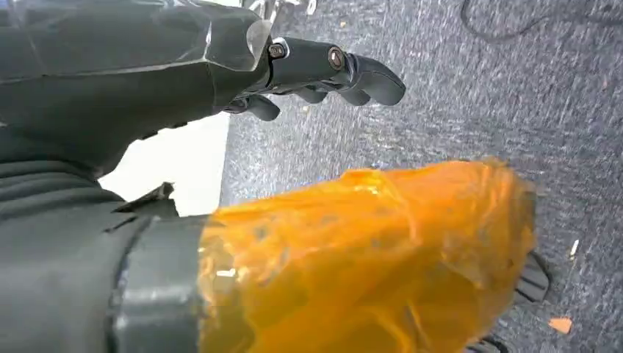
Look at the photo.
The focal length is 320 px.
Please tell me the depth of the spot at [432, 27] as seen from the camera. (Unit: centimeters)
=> 29.2
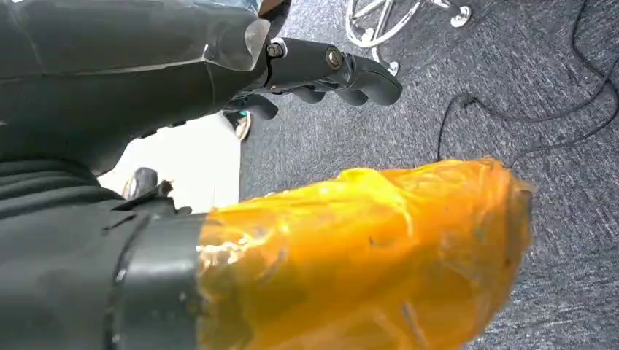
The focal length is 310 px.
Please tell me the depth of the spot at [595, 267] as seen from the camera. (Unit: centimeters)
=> 27.5
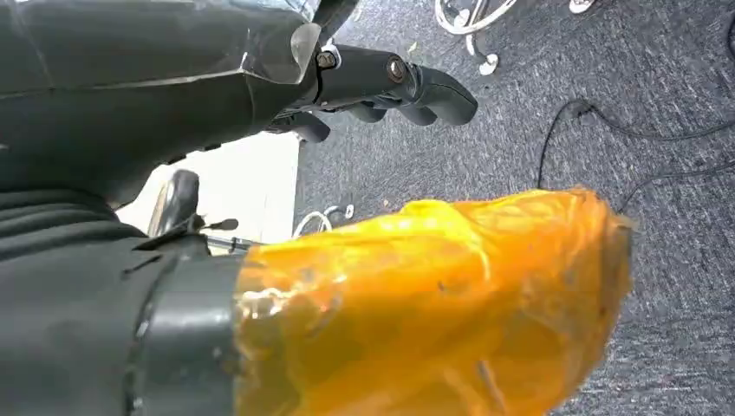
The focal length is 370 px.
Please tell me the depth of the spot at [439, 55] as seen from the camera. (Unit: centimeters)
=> 53.8
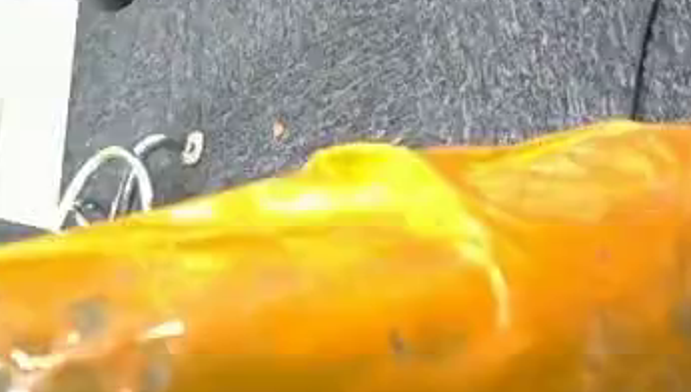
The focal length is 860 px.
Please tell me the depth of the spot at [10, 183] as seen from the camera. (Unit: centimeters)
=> 66.3
